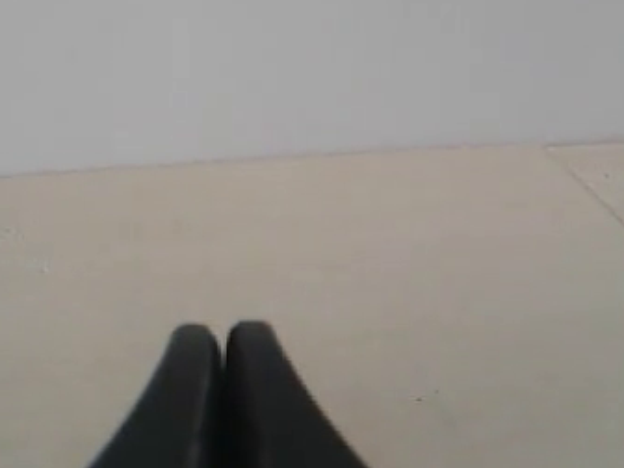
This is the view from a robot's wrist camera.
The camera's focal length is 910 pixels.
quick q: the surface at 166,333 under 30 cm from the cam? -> no
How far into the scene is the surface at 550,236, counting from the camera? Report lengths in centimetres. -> 64.8 cm
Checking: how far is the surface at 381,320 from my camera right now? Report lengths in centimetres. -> 55.6 cm
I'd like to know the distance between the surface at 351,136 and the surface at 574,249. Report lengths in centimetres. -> 19.1 cm
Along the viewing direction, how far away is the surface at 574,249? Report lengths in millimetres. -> 635 mm
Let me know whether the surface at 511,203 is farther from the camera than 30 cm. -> yes
